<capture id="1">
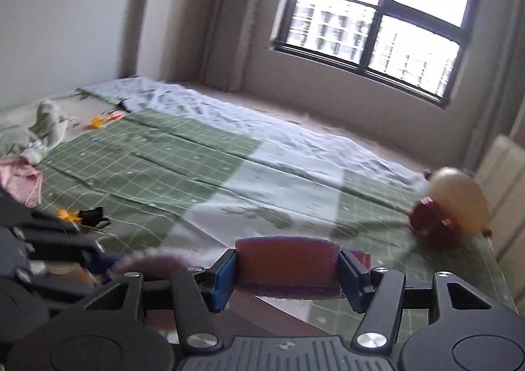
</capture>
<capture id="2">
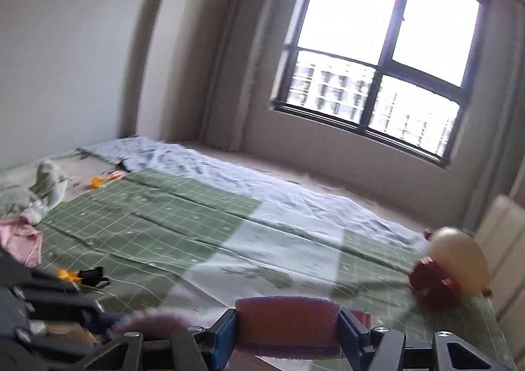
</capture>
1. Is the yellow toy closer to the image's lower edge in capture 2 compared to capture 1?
yes
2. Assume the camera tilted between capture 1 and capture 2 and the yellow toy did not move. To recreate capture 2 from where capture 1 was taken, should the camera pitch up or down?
up
